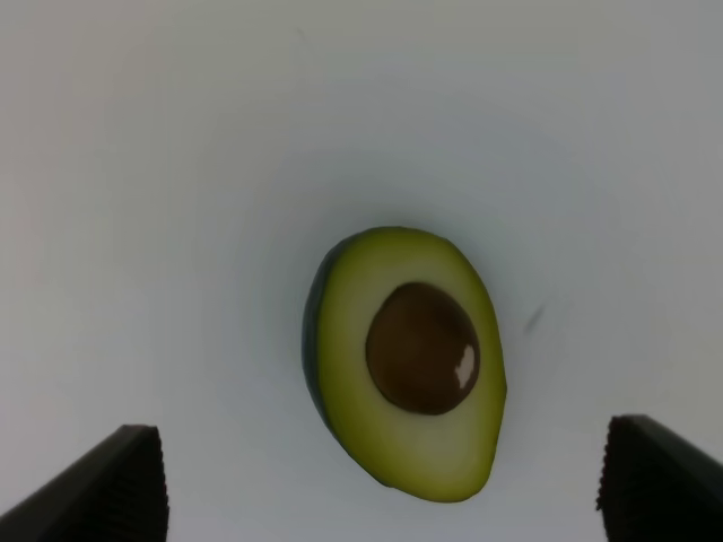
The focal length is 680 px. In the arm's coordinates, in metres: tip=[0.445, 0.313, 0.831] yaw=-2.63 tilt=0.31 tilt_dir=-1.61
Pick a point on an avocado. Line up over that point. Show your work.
Avocado: pixel (407, 361)
Going straight down, the gripper lands at: (338, 348)
Error right in the image ≈ 0.020 m
Error up in the image ≈ -0.004 m
Image right, in the arm's axes = (cos(yaw), sin(yaw)) = (cos(-2.63), sin(-2.63)) = (-0.872, -0.490)
Image up, in the arm's axes = (-sin(yaw), cos(yaw)) = (0.490, -0.872)
Move = error right × image right + error up × image up = 0.020 × (-0.872, -0.490) + (-0.004) × (0.490, -0.872) = (-0.019, -0.006) m
Goal = tip + move = (0.445, 0.313) + (-0.019, -0.006) = (0.426, 0.307) m
Length of the move = √((-0.019)² + (-0.006)²) = 0.01992 m
Lined up already (within 0.02 m)? 0.01992 < 0.02, so yes
